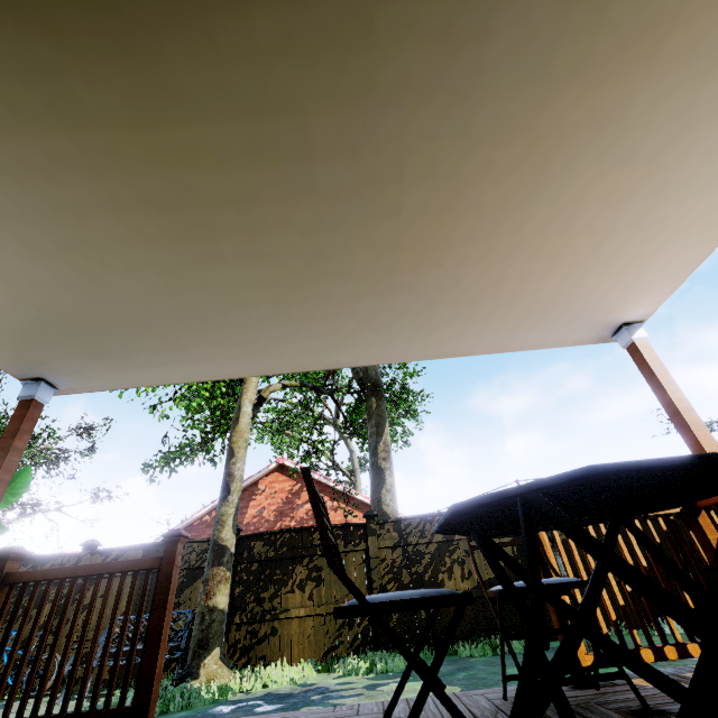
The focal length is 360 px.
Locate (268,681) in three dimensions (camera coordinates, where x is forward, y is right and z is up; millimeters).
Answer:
(5176, -1302, -4650)

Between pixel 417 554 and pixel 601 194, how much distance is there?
7.30m

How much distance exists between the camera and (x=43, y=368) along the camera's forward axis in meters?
3.22

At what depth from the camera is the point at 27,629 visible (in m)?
6.99

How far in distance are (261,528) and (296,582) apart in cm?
938

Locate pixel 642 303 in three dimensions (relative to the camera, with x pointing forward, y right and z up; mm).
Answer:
(3232, 2551, 500)

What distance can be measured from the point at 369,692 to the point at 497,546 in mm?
4027

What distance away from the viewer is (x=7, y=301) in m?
2.55

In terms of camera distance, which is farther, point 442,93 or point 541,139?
point 541,139

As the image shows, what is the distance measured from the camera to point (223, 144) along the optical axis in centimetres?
184

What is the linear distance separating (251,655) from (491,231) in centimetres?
815

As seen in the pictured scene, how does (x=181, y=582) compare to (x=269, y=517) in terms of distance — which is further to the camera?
(x=269, y=517)

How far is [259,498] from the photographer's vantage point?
1639 cm

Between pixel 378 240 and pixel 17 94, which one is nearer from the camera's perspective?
pixel 17 94

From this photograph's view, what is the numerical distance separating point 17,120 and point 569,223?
10.3 feet

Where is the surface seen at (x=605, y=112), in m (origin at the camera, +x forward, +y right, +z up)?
(1.88, 1.29, 1.29)

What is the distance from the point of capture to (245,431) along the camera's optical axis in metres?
7.43

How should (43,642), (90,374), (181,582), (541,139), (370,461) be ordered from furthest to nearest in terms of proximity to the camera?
(370,461) → (181,582) → (90,374) → (43,642) → (541,139)

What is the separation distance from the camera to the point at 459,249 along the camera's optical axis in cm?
254

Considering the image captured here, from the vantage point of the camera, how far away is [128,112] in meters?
1.69

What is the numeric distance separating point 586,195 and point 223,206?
88.5 inches

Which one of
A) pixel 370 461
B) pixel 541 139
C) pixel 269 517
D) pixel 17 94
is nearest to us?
pixel 17 94

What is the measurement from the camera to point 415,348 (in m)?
3.49
